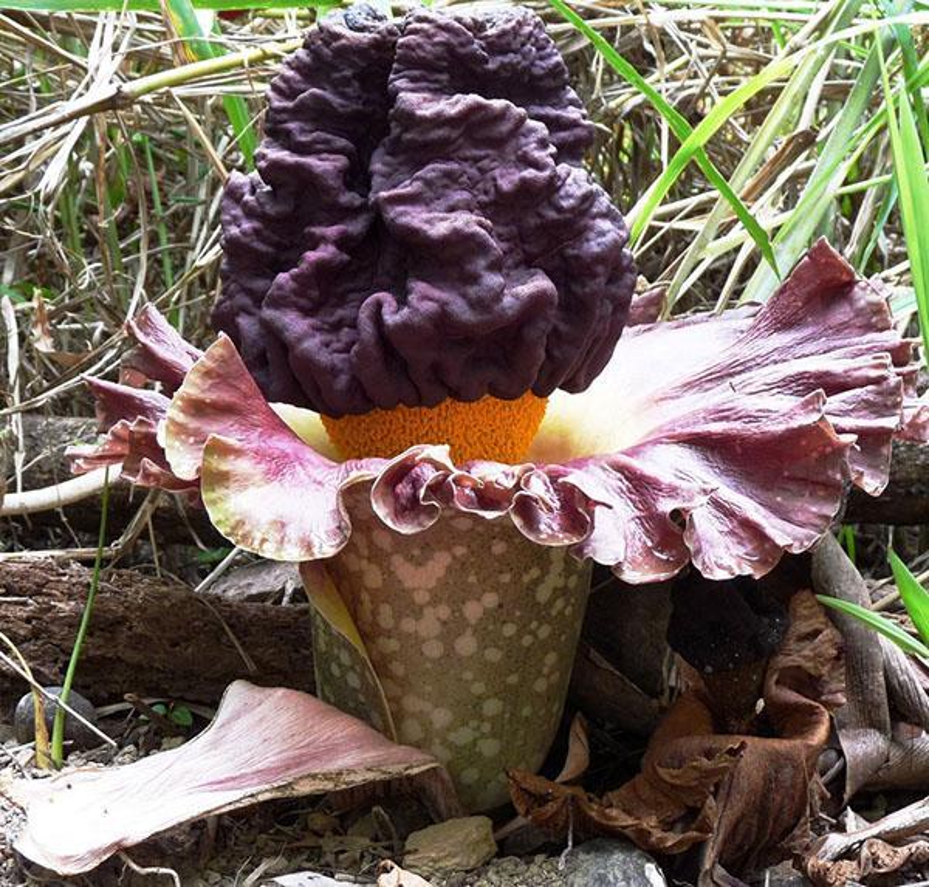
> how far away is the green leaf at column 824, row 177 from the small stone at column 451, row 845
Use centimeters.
~37.1 centimeters
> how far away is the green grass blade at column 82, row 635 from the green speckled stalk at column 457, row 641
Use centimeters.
~19.7 centimeters
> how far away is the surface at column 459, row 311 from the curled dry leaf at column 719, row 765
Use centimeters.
~22.2 centimeters
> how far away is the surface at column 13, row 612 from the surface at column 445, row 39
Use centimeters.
~36.9 centimeters
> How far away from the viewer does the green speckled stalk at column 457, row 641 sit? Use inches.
~33.5 inches
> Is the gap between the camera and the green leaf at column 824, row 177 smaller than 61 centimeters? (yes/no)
No
